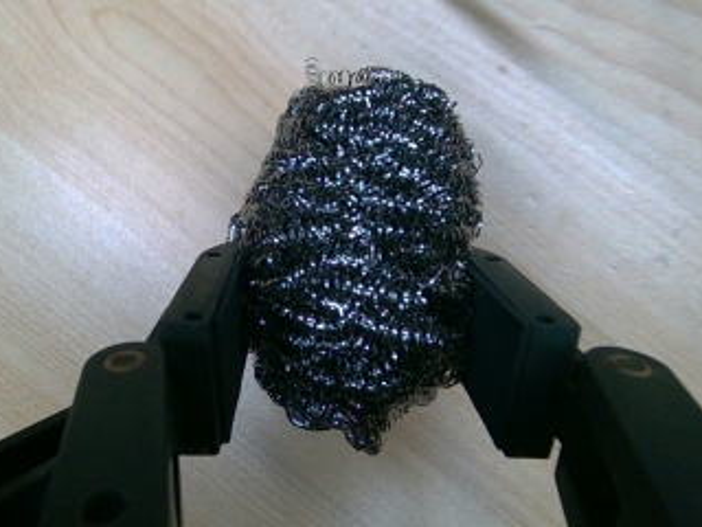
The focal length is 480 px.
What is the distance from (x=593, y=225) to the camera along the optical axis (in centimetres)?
14.4

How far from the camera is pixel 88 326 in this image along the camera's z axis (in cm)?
14.4

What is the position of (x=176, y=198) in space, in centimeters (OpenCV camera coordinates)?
(-5.3, -2.0, 14.2)

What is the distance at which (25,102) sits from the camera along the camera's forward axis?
139 mm

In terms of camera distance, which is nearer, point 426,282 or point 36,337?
point 426,282

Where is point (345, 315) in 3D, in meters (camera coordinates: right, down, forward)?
(-0.001, 0.008, 0.071)

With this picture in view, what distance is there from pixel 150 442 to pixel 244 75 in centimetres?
11.7

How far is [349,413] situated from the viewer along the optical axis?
7.5 centimetres

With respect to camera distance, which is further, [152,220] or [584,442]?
[152,220]

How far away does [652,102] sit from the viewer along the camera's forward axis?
0.465 feet

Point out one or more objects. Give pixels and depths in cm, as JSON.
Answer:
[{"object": "steel-wool scourer", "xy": [356, 249], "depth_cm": 7.2}]

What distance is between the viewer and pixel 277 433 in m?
0.147

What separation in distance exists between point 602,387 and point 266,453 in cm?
11.1

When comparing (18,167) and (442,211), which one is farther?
(18,167)

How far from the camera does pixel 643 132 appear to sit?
0.142 m

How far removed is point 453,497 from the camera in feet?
0.490

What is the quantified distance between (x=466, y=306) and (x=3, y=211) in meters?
0.144

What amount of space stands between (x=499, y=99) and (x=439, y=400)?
0.090 metres
